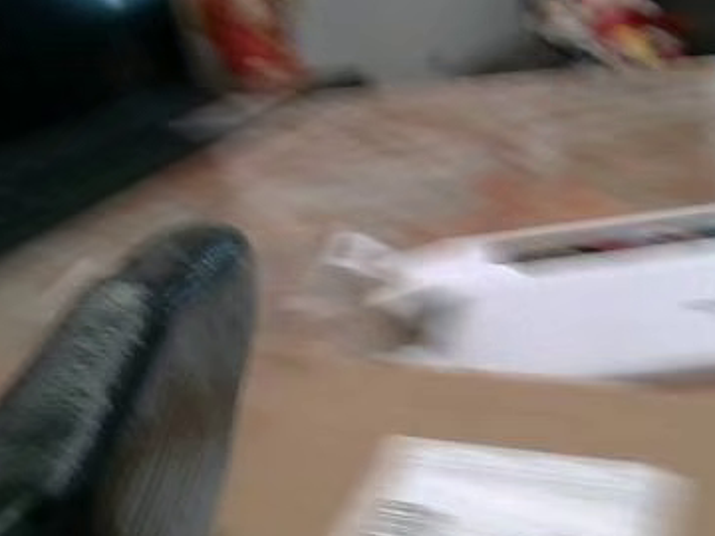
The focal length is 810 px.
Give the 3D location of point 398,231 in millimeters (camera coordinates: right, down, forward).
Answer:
(25, -23, 504)

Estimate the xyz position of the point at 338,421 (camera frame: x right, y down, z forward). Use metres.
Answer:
(-0.007, 0.056, 0.292)

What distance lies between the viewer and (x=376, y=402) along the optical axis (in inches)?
11.73

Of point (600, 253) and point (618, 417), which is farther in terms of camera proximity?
point (600, 253)

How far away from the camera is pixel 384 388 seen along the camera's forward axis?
30.5cm

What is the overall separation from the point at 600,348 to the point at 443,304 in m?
0.070

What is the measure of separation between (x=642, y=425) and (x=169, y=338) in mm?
216

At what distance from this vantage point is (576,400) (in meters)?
0.272

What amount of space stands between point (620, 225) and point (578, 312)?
0.071 meters

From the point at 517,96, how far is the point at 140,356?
0.813 metres

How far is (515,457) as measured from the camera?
0.251 m

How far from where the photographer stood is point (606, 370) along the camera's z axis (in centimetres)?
29.4

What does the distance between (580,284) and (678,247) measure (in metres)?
0.048

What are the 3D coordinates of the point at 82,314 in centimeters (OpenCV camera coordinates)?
(-2.4, 0.4, 7.2)

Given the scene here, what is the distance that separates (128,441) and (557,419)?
0.729 feet

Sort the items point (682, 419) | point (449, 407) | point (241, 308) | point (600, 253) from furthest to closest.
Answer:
point (600, 253)
point (449, 407)
point (682, 419)
point (241, 308)

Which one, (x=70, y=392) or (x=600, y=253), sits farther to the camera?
(x=600, y=253)

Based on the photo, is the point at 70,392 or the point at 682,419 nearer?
the point at 70,392

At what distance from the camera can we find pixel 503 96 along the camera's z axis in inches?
33.28

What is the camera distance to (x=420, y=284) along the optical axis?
0.351 meters

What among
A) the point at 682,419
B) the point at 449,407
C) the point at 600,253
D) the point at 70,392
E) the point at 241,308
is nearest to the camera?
the point at 70,392

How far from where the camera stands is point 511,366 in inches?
11.96

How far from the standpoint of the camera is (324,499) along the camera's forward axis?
25.4 centimetres
